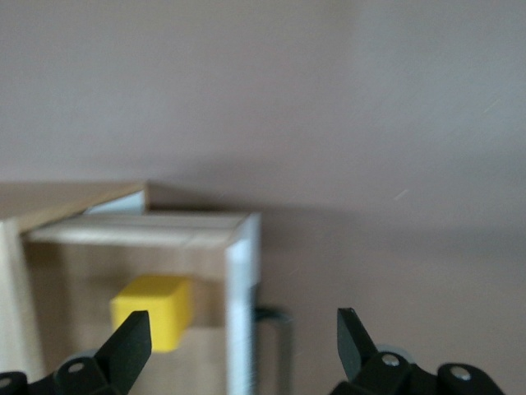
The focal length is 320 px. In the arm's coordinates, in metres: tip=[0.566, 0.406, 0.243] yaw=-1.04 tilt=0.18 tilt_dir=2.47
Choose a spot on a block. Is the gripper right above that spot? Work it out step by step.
Block: pixel (165, 295)
Where the gripper would land: (287, 210)
Error right in the image ≈ -0.096 m
Error up in the image ≈ -0.048 m
Image right, in the arm's axes = (cos(yaw), sin(yaw)) = (cos(-1.04), sin(-1.04)) = (0.506, -0.862)
Image up, in the arm's axes = (-sin(yaw), cos(yaw)) = (0.862, 0.506)
Move = error right * image right + error up * image up = -0.096 * (0.506, -0.862) + (-0.048) * (0.862, 0.506) = (-0.090, 0.058) m
Target = tip + move = (0.566, 0.406) + (-0.090, 0.058) = (0.476, 0.464) m
Distance to move = sqrt((-0.090)^2 + 0.058^2) = 0.107 m
Lined up (within 0.02 m)? 0.107 >= 0.02, so no
